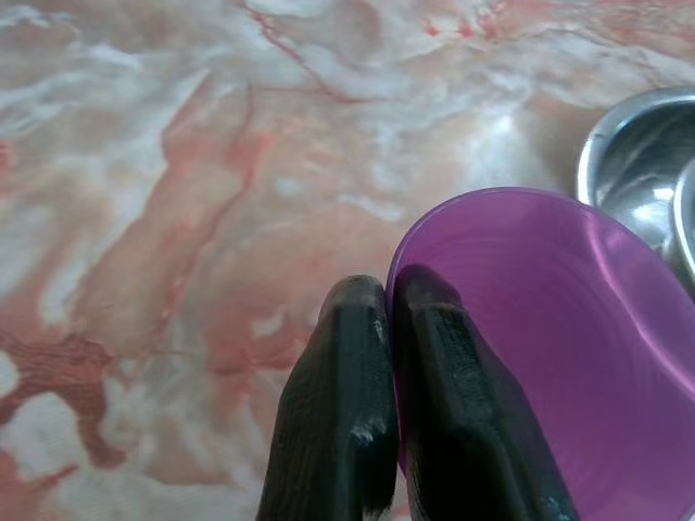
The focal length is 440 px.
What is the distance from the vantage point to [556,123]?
24.9cm

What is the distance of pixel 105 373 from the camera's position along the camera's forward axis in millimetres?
154

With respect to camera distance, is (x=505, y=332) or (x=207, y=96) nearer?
(x=505, y=332)

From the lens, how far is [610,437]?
110 millimetres

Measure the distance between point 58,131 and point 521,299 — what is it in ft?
0.720

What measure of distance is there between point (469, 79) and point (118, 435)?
0.249m

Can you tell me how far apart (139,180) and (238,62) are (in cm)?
9.5

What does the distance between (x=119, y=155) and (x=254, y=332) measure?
0.365 feet

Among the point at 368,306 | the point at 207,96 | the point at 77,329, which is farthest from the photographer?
the point at 207,96

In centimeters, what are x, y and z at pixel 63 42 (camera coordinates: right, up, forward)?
(-16.2, 12.1, 23.9)

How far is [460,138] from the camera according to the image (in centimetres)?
23.3

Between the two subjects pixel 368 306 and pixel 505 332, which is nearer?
pixel 368 306

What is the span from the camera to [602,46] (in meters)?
0.291

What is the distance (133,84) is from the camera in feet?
0.748

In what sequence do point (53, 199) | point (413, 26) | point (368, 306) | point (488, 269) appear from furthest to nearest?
point (413, 26), point (53, 199), point (488, 269), point (368, 306)

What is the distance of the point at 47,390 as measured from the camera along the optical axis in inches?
5.88

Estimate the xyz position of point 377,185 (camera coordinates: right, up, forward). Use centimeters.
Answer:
(1.0, 3.7, 21.1)

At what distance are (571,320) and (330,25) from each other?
0.232 metres

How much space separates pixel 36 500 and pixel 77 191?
0.400ft

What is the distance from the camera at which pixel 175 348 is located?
16.2 centimetres

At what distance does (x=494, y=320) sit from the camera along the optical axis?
13.3cm

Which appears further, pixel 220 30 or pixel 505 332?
pixel 220 30

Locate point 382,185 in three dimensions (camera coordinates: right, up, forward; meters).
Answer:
(0.013, 0.037, 0.211)
